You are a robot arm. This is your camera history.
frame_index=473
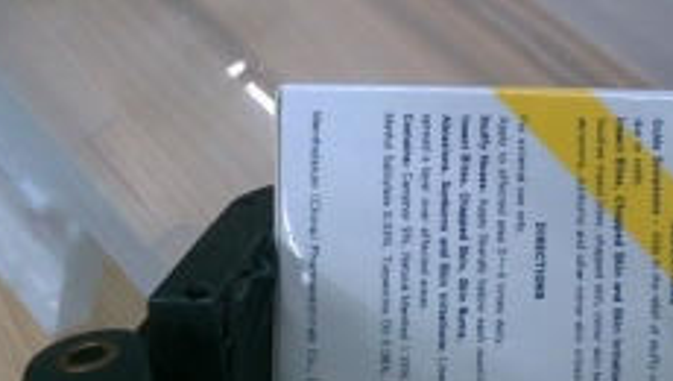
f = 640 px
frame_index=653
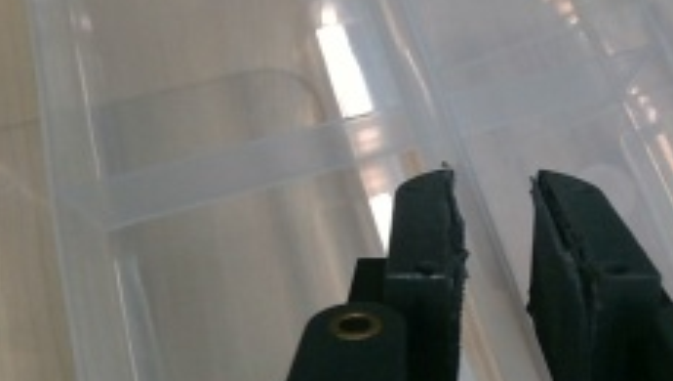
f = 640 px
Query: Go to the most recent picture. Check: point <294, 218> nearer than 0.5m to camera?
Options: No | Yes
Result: Yes
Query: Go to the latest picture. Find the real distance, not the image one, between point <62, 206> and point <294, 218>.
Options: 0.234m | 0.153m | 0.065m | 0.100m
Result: 0.100m
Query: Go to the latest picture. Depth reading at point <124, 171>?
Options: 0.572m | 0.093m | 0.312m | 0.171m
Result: 0.312m
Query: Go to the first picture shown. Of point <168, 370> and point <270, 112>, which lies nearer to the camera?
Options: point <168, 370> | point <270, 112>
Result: point <168, 370>
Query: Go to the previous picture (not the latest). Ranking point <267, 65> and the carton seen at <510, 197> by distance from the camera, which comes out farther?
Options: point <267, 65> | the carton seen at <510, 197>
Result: point <267, 65>
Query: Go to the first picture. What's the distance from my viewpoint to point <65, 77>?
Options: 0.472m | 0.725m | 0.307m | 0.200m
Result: 0.307m
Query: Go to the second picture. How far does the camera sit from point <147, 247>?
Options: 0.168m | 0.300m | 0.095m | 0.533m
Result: 0.300m
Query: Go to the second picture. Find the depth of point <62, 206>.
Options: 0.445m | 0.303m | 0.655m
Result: 0.303m
